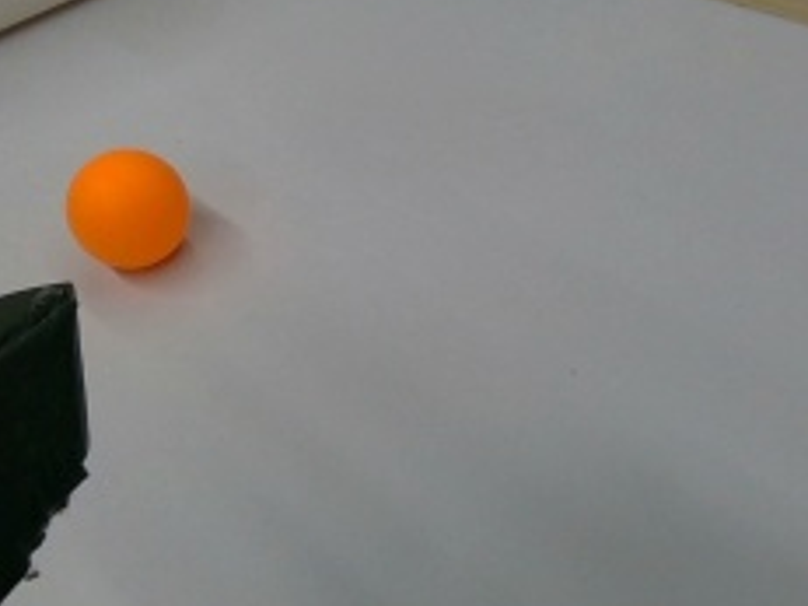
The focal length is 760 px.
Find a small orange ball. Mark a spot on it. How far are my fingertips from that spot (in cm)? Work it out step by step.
Where the fingertips would meet: at (436, 310), depth ≈ 11.2 cm
Small orange ball: at (127, 208), depth ≈ 24.0 cm
Forward = object depth - fingertip depth = 24.0 - 11.2 = 12.8 cm
Right of the fingertips ≈ -8.7 cm
Down from the fingertips ≈ -2.3 cm
Total distance = √(forward² + right² + down²) = √(12.8² + (-8.7)² + (-2.3)²) = 15.6 cm
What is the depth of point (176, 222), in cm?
25.0
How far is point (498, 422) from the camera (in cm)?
20.6
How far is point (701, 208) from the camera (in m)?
0.260
